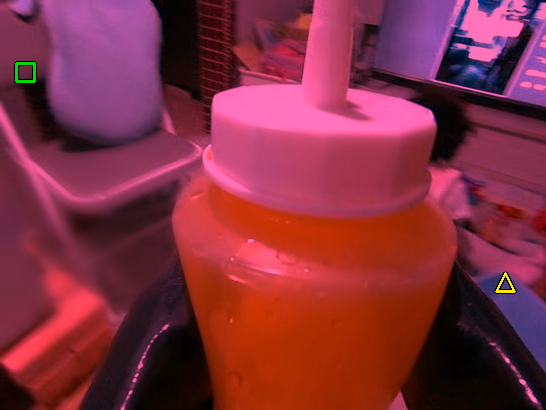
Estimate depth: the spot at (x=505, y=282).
The spot at (x=505, y=282) lies at roughly 102.3 centimetres from the camera.
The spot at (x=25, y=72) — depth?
From the look of it, the spot at (x=25, y=72) is 88.4 centimetres from the camera.
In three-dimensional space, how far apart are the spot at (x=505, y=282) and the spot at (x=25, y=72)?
A string stretched from the spot at (x=505, y=282) to the spot at (x=25, y=72) would measure 145.0 centimetres.
